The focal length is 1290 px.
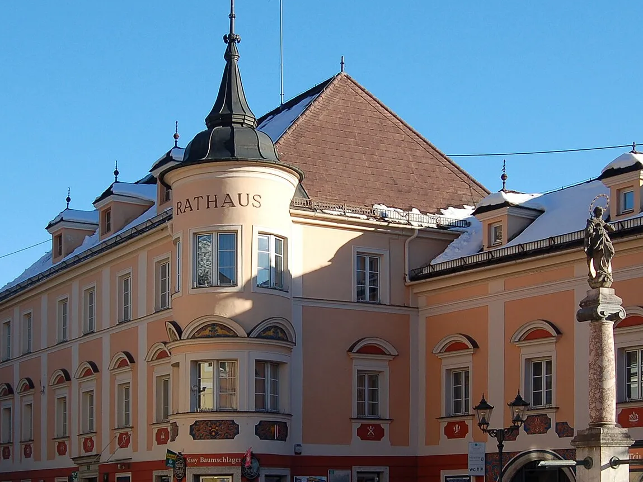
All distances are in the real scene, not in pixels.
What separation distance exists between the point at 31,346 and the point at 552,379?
897 inches

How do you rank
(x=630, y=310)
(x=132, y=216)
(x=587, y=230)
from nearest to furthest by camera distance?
(x=587, y=230), (x=630, y=310), (x=132, y=216)

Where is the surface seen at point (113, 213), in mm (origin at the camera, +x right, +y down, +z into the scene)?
(-7120, -931, 44257)

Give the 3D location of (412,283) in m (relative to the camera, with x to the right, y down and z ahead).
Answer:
(2.70, 1.27, 38.41)

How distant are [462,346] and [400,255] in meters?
3.62

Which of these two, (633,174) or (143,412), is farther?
(143,412)

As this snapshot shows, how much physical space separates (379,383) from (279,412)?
3958mm

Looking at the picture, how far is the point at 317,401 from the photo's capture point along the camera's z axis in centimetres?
3649

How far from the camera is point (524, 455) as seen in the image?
90.2 ft

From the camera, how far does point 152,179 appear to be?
158 ft

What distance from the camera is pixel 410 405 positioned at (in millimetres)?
38122

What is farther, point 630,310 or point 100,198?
point 100,198

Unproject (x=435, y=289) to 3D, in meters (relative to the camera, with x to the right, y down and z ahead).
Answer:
(3.34, 1.44, 37.99)

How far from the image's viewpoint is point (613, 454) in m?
20.2

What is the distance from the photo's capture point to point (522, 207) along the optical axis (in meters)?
37.0

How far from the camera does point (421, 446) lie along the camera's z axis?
124 feet

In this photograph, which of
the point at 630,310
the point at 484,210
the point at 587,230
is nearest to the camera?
the point at 587,230

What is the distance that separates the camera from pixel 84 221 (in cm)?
4743

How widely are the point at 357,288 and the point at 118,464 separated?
9.46 m

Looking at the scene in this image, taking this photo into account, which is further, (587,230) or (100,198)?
(100,198)

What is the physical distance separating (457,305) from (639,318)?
6.95 metres

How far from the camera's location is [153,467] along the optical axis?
123ft

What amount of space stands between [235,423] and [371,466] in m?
5.03
